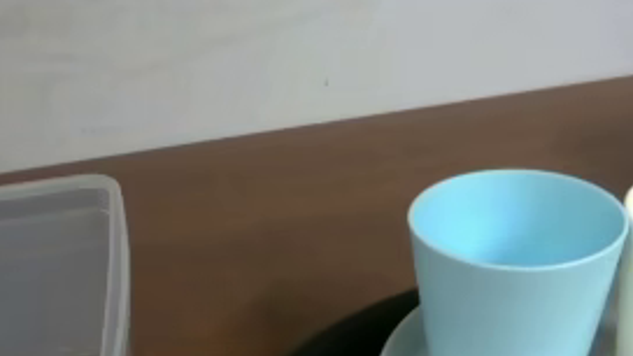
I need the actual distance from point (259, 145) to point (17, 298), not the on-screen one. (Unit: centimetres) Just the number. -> 28.1
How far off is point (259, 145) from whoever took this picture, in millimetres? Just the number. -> 603
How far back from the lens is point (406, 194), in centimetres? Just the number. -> 52.1
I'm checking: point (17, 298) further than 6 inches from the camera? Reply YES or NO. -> YES.
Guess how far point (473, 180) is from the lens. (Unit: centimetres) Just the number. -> 33.7
